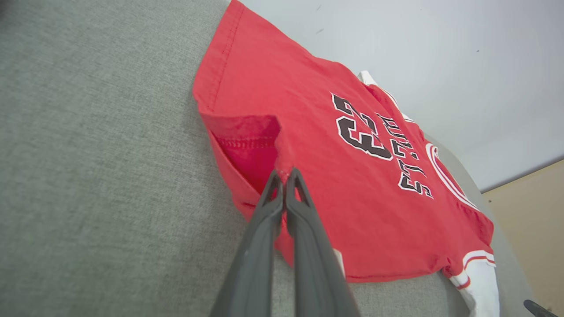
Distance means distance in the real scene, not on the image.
point (203,204) to point (400,67) straight line: 627 millimetres
camera-to-point (400,67) distance: 559 millimetres
distance camera to point (420,163): 293 millimetres
point (203,204) distance from viewpoint: 113 millimetres
Euclidean point (420,163)–point (347,118): 141 millimetres
